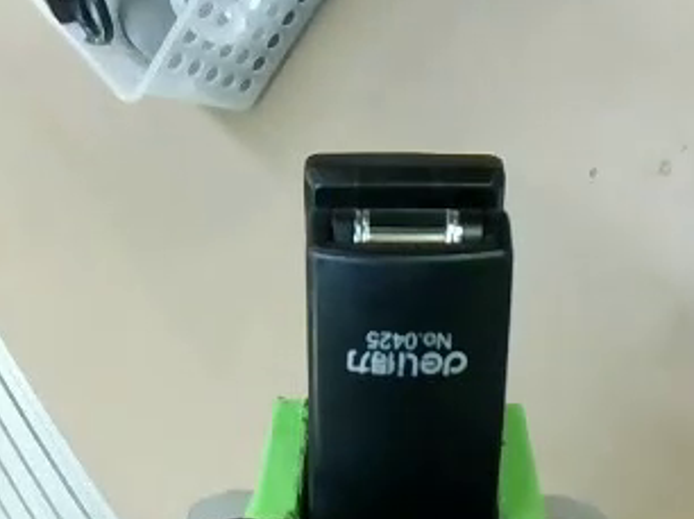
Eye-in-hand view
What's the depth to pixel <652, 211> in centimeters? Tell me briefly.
Approximately 27.5 cm.
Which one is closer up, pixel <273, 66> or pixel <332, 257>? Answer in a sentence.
Pixel <332, 257> is nearer the lens.
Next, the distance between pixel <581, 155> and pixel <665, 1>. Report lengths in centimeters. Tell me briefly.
Best guess: 6.5 cm.
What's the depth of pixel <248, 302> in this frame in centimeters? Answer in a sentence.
That's 38.4 cm.
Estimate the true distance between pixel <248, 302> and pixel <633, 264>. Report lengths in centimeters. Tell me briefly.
approx 18.2 cm
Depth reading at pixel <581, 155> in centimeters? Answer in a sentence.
It's 29.3 cm away.
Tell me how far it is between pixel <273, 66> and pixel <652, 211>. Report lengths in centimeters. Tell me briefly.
Roughly 18.4 cm in a straight line.
